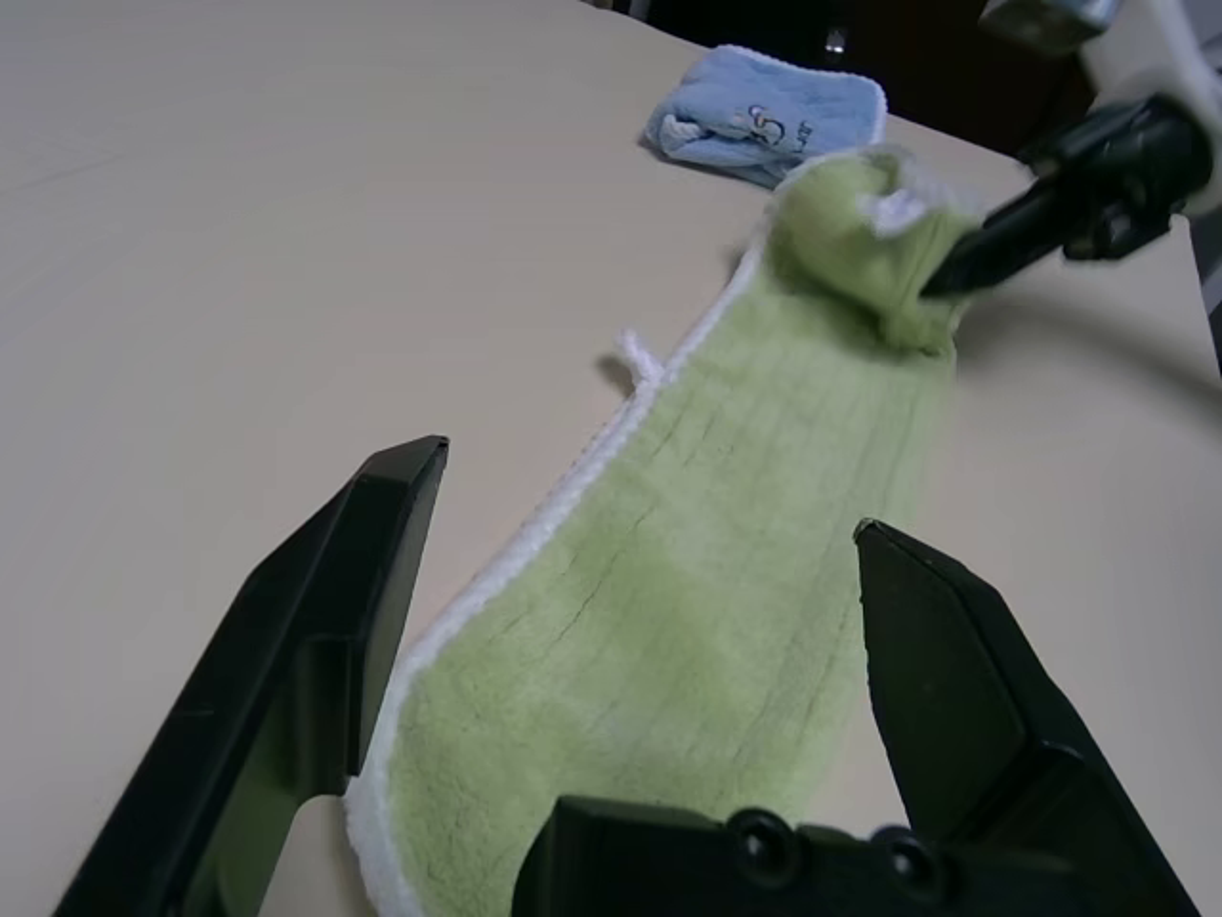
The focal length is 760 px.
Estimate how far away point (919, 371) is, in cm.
34.2
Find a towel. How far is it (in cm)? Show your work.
Location: (659, 648)
Edges: (563, 479), (856, 691)
Apparent size = √((856 − 563)² + (691 − 479)²) = 362 px
Actual size ≈ 11.2 cm
Distance from the camera = focal length × actual size / apparent size = 760 × 11.2 / 362 = 23.5 cm
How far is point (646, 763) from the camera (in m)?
0.196
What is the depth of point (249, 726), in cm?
6.6
